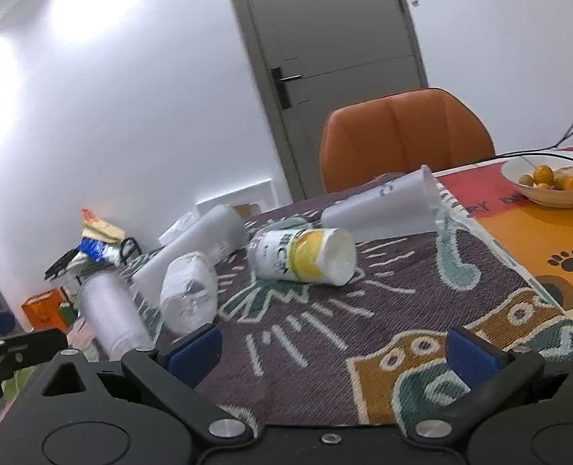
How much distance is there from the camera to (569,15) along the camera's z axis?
516 millimetres

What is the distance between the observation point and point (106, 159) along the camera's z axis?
6.142 ft

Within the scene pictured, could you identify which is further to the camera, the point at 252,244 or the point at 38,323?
the point at 38,323

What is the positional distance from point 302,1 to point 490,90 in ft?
3.490

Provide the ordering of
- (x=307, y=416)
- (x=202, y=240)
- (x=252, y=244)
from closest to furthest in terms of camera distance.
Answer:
(x=307, y=416) → (x=252, y=244) → (x=202, y=240)

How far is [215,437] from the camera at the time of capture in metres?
0.054

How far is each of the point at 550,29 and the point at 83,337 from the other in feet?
4.054

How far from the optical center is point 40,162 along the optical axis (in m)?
1.868

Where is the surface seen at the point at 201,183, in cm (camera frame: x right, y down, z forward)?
(-48.1, -27.2, 191.7)

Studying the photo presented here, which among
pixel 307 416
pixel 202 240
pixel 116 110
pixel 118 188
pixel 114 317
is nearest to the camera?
pixel 307 416

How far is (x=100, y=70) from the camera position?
65.98 inches

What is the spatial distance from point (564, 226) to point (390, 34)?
1627mm

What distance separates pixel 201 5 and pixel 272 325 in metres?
1.828

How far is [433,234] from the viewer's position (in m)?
0.394

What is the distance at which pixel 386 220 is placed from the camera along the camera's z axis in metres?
0.422

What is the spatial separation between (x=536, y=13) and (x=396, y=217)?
83.1cm

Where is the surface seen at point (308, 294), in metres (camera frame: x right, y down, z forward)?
(0.024, 0.069, 0.389)

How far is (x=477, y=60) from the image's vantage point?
3.554 ft

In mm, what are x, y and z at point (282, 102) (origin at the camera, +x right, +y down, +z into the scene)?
(-30, -675, 1744)

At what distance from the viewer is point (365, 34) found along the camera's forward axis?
158.8 cm

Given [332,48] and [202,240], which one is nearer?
[202,240]

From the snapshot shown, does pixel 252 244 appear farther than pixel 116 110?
No

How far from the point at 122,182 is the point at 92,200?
258 mm
